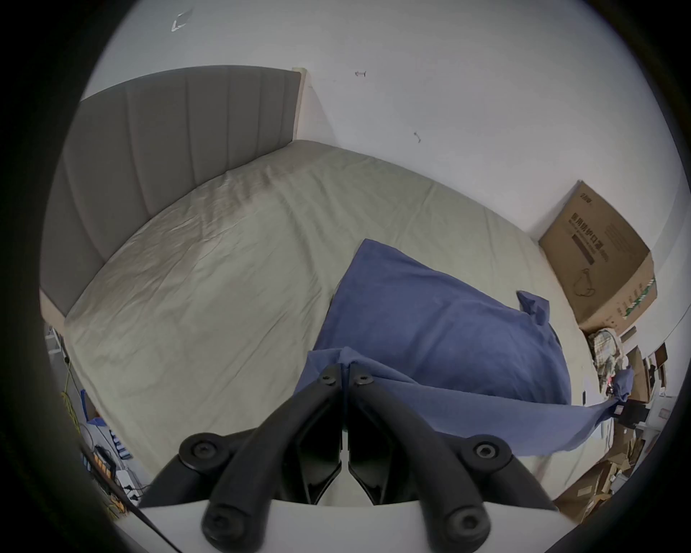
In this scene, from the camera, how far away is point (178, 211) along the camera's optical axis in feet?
1.204

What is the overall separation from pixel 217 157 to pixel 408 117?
796 millimetres

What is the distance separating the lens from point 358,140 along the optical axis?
2.792ft

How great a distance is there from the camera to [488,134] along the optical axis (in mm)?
627

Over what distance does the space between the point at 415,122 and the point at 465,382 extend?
985 mm

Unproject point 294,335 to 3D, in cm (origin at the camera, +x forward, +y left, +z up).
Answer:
(26.2, 6.8, -7.8)

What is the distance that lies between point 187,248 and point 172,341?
184 millimetres

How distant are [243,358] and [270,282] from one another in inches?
4.94

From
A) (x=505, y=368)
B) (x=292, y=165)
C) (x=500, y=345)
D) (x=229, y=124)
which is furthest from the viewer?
(x=292, y=165)

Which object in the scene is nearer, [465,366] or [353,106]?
[465,366]

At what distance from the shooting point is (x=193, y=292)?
0.260m

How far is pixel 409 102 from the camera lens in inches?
25.66

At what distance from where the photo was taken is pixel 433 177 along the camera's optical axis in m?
0.874

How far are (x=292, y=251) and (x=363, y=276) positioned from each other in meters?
0.134

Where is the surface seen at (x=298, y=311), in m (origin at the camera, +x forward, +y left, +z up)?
(0.286, 0.068, -0.050)

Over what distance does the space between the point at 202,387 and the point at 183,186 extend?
0.509 metres

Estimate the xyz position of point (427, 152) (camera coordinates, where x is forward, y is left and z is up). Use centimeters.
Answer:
(79.7, -38.4, 59.0)

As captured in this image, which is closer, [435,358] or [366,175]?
[435,358]

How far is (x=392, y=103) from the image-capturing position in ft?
2.227

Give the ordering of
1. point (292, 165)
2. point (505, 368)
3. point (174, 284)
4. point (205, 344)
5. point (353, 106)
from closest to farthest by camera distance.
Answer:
point (205, 344) < point (174, 284) < point (505, 368) < point (292, 165) < point (353, 106)

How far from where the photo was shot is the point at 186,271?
0.278 meters

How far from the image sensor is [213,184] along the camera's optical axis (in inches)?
18.18

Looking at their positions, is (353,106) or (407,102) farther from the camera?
(353,106)
